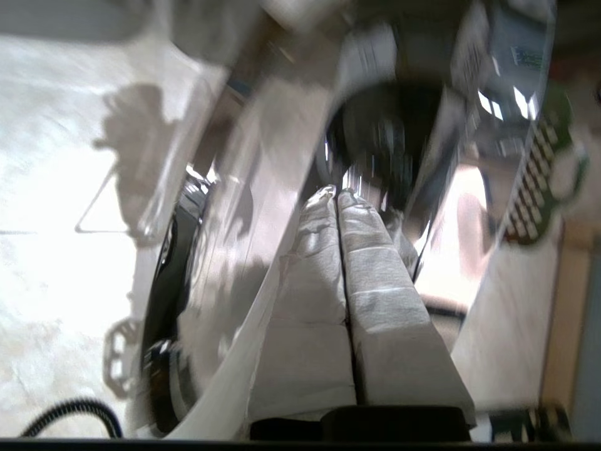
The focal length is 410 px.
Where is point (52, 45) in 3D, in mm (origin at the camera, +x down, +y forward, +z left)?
(-359, 807, 494)

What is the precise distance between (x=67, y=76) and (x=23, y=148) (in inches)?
6.73

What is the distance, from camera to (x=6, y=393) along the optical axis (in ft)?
2.772

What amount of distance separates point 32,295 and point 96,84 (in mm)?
463

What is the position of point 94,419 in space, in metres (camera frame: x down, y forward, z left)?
(0.447, 0.923, 0.475)

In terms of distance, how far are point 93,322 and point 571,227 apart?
4.989 feet

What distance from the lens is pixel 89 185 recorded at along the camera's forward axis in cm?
87.1

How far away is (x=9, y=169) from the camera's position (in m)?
0.802

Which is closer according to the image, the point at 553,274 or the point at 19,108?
the point at 19,108

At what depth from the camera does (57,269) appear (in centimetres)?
85.7

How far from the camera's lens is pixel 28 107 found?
80.3cm

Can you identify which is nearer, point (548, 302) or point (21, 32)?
point (21, 32)

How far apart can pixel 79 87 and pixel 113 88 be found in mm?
66

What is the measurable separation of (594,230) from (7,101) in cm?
167.9

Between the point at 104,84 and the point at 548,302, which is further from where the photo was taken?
the point at 548,302

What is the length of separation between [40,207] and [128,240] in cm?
18.4

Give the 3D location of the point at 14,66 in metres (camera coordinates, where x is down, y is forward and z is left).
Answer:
(-0.309, 0.784, 0.556)

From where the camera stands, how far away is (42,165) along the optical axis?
0.826 meters

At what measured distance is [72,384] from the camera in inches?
35.33

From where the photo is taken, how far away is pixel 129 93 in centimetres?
88.2

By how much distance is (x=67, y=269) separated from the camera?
0.864 meters
